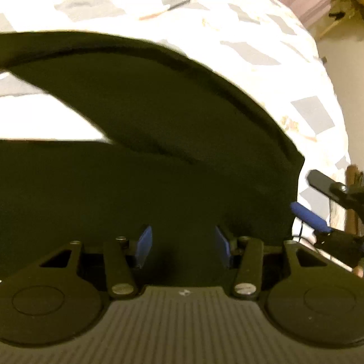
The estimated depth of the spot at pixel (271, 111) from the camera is 46 centimetres.
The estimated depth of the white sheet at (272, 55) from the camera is 51 centimetres.
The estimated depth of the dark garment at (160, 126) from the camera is 32 centimetres.
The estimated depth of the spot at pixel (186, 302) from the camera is 6 centimetres.
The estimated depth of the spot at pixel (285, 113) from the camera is 48 centimetres.
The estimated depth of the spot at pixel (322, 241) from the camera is 20 centimetres.
